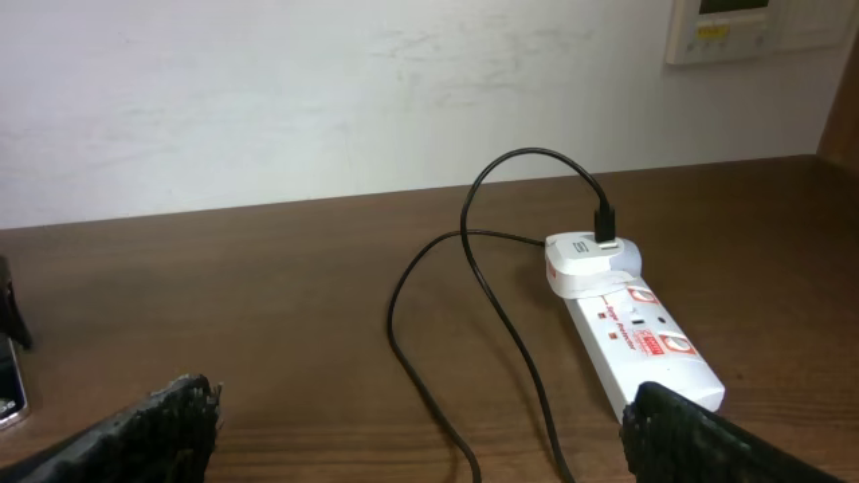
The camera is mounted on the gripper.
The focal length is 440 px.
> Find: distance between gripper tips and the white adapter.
~248 millimeters
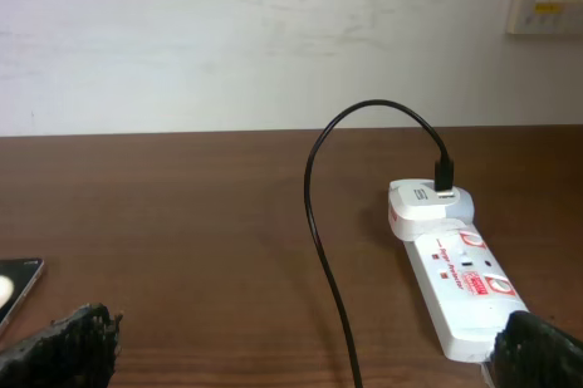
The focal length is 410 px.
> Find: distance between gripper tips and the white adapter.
~237 millimeters
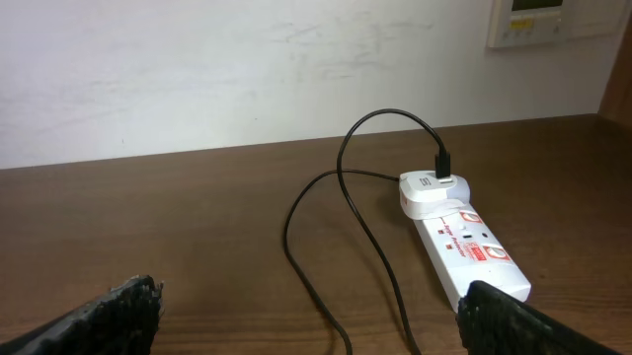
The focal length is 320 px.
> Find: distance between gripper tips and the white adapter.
~247 millimeters
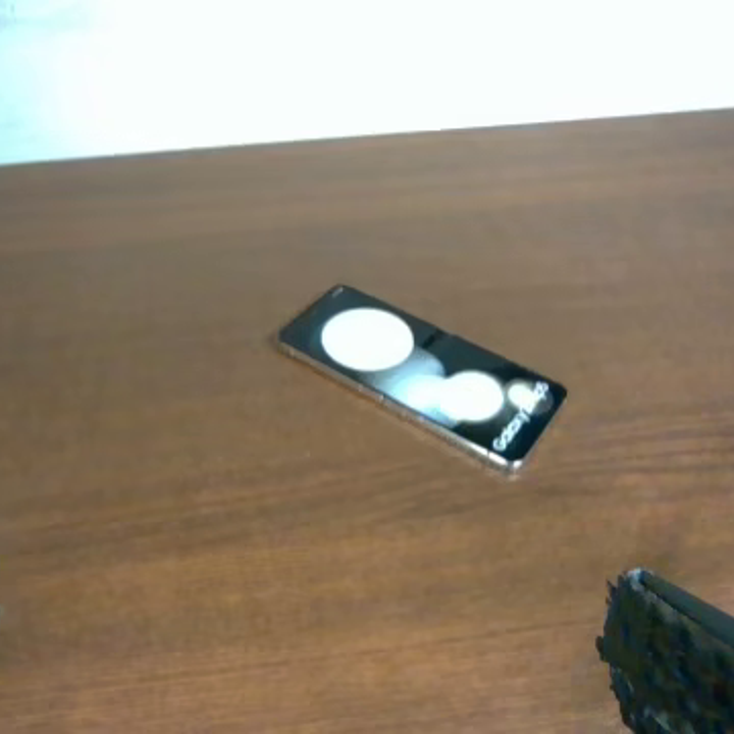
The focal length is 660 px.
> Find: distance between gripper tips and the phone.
~302 millimeters
